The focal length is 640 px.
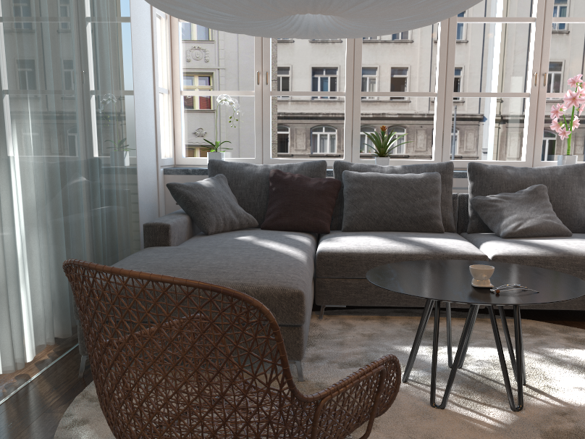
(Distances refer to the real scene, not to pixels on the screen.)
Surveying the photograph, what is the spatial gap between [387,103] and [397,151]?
4392 mm

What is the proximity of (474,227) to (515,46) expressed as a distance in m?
52.0

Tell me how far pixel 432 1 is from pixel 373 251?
155cm

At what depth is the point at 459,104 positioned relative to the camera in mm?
55949

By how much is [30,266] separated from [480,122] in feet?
184

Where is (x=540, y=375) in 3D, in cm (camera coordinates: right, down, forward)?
(107, 67, 270)

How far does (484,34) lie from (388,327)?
5590 centimetres

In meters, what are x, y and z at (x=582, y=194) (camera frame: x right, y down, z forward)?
(1.93, -0.17, 4.24)

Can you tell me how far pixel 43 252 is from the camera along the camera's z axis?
281 cm

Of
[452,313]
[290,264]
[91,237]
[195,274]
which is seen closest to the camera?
[195,274]

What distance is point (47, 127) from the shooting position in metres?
2.88

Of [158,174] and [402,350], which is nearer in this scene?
[402,350]

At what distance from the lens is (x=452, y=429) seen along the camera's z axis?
2.16 meters

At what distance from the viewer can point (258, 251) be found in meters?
3.31

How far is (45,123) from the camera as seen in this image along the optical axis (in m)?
2.86

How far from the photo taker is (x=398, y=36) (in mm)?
57532

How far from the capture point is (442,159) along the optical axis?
4953mm

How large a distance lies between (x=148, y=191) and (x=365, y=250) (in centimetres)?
165

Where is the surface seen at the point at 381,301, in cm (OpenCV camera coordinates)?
(50, 46, 355)

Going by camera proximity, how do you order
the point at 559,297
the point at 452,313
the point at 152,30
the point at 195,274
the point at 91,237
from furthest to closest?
the point at 152,30
the point at 452,313
the point at 91,237
the point at 195,274
the point at 559,297

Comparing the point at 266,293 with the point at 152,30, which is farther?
the point at 152,30

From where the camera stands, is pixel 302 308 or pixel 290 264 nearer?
pixel 302 308

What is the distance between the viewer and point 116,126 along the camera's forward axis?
3.78 meters
